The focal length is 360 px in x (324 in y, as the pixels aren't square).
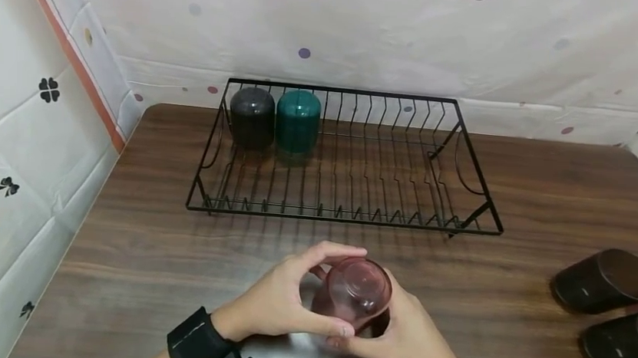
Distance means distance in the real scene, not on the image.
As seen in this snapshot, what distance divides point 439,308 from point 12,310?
2.032ft

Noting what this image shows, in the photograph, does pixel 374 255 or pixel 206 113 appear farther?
pixel 206 113

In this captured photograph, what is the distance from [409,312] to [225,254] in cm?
26.5

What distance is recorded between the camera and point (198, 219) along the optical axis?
557 millimetres

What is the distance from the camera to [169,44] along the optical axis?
1.831 ft

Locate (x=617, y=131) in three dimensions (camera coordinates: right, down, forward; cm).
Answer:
(58.2, -10.4, 72.8)

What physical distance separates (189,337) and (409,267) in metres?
0.322

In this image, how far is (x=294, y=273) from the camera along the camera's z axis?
15.21 inches

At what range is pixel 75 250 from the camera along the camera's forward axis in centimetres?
49.7

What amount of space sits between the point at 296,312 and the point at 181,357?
12.3 centimetres

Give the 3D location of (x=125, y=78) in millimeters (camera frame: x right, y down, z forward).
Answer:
(-371, -214, 649)

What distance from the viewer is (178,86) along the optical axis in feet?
2.121

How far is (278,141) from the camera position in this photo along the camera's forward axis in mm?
608

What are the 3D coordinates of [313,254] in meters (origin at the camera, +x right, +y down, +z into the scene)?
(-0.006, 0.090, 0.387)

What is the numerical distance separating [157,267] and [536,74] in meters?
0.675

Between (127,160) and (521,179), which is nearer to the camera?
(127,160)

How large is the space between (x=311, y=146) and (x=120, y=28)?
1.225 ft

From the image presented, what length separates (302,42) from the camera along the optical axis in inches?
21.22

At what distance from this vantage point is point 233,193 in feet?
1.902

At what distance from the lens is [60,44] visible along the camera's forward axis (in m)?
0.431

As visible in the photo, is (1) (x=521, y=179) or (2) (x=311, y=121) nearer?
(2) (x=311, y=121)
